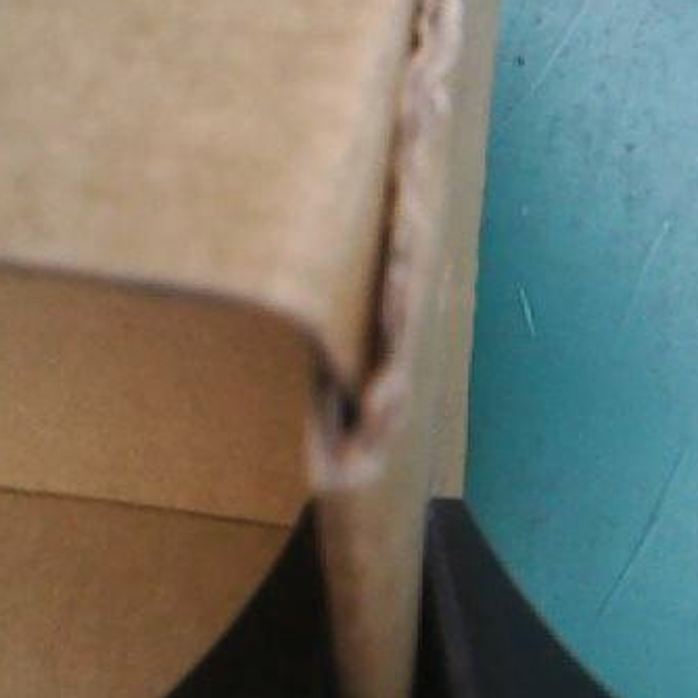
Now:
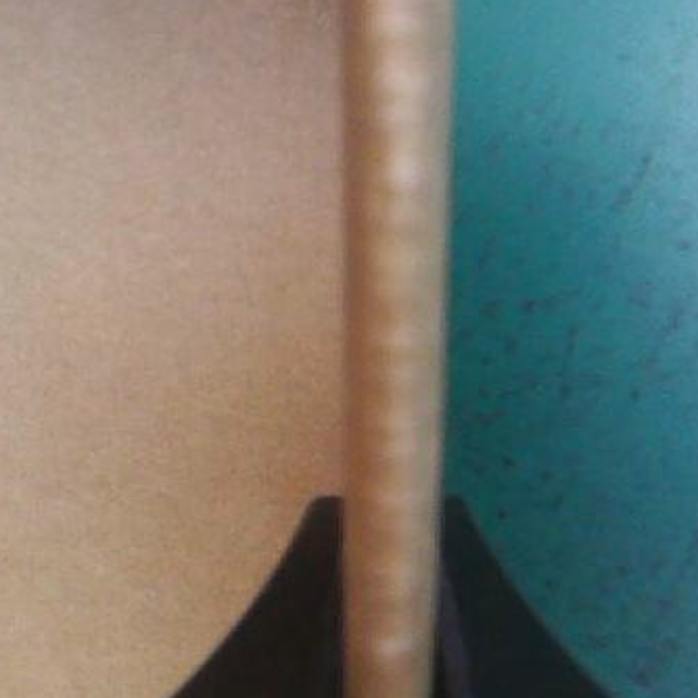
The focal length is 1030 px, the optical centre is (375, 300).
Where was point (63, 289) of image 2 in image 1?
out of view
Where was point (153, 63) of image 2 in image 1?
out of view
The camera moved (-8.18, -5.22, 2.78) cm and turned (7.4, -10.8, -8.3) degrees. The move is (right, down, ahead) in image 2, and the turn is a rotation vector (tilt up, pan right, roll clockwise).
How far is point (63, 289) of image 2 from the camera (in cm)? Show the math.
Same point in image 1: out of view, so can't triangulate
Estimated depth ≈ 17.1 cm
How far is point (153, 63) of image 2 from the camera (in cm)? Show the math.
Same point in image 1: out of view, so can't triangulate
Estimated depth ≈ 16.2 cm
